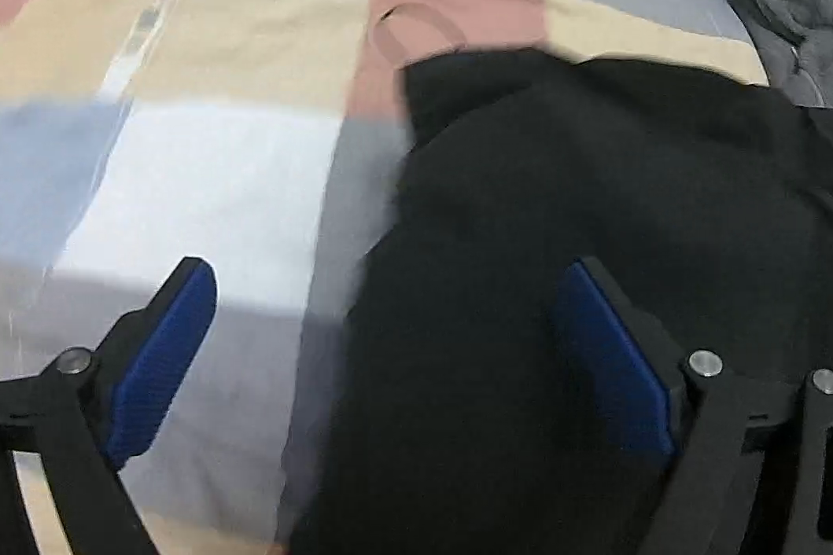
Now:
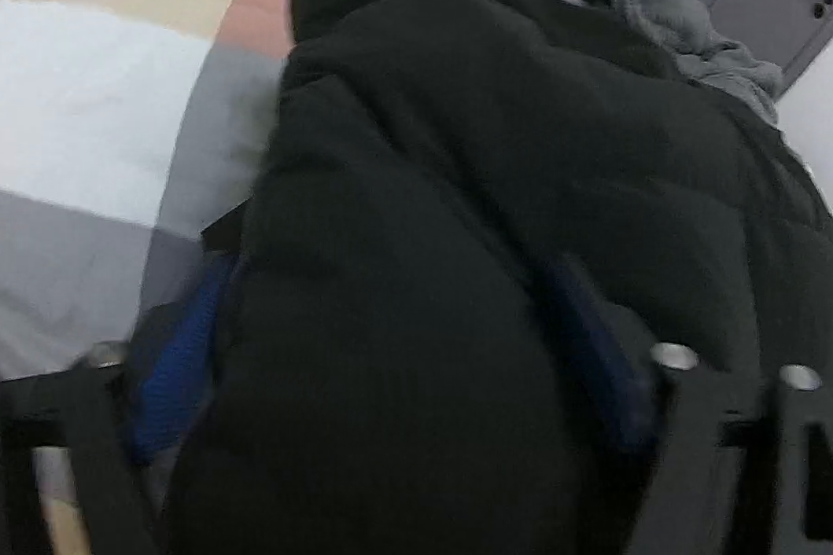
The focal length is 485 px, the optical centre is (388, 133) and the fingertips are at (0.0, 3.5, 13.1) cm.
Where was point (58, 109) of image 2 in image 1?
[205, 209]
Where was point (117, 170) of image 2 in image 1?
[266, 263]
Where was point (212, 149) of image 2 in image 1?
[353, 230]
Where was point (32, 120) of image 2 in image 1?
[185, 223]
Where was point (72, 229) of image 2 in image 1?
[233, 320]
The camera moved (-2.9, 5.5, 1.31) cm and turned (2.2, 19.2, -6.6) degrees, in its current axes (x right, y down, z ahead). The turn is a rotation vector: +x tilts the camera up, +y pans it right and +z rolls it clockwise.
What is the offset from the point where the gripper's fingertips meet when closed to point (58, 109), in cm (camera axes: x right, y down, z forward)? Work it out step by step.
Same point in image 1: (205, 209)
Lens distortion: too large to triangulate
Estimated depth ≈ 22.9 cm
Right of the camera ≈ -18.7 cm
Down from the camera ≈ -1.4 cm
Offset = (right, down, depth) − fingertips = (-18.7, -1.4, 22.9) − (0.0, 3.5, 13.1) = (-18.7, -4.9, 9.8) cm
Would closing now pinch that exact spot? no
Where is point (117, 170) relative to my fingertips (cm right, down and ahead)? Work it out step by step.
Same point in image 1: (266, 263)
Lens distortion: significant, but it mostly cancels in the depth
Corrected for the turn = (266, 263) rotated by (-2.2, -19.2, 6.6) degrees = (47, 279)
Shift in y = 279 − 170 = 109 px
Pixels from centre = 279 − 133 = 146 px
Depth = (focal length × move down − pixels from centre × move ahead) ÷ shift = (485 × 5.5 − 146 × 1.31) ÷ 109 = (2667.5 − 191.26) ÷ 109 = 2476.24 ÷ 109 = 22.7 cm
Right of the camera ≈ -14.2 cm
Down from the camera ≈ 2.0 cm
Offset = (right, down, depth) − fingertips = (-14.2, 2.0, 22.7) − (0.0, 3.5, 13.1) = (-14.2, -1.5, 9.6) cm
Would closing now pinch that exact spot? no
